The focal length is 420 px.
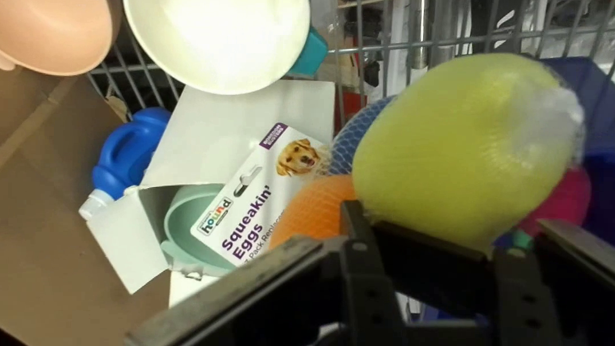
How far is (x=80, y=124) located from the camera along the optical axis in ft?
1.261

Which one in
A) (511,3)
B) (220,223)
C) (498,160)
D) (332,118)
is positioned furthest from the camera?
(511,3)

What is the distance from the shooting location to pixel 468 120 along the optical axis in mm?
133

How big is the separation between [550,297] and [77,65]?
0.362 meters

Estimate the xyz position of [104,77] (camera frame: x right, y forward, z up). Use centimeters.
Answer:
(-20.0, 40.8, 9.4)

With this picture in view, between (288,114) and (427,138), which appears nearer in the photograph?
(427,138)

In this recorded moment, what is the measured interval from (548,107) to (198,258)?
10.48 inches

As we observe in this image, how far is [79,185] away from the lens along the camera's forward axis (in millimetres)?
370

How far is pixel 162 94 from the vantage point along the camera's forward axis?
0.417 metres

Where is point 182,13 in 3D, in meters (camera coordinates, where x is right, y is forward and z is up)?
(-0.093, 0.312, 0.118)

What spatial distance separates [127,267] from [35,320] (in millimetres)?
85

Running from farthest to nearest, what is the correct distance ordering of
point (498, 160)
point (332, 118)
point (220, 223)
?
point (332, 118) > point (220, 223) > point (498, 160)

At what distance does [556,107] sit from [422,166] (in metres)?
0.042

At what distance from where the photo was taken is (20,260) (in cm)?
32.0

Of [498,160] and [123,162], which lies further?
[123,162]

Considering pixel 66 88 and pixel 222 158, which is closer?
pixel 222 158

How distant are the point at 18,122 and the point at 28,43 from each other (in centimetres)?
6.5

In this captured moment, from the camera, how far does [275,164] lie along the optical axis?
1.031 feet

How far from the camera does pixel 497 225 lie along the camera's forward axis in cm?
13.7

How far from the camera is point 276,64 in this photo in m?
0.310

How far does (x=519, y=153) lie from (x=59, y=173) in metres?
0.356

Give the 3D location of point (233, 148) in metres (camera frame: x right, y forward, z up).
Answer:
(-0.059, 0.333, 0.020)

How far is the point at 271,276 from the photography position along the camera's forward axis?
0.110m
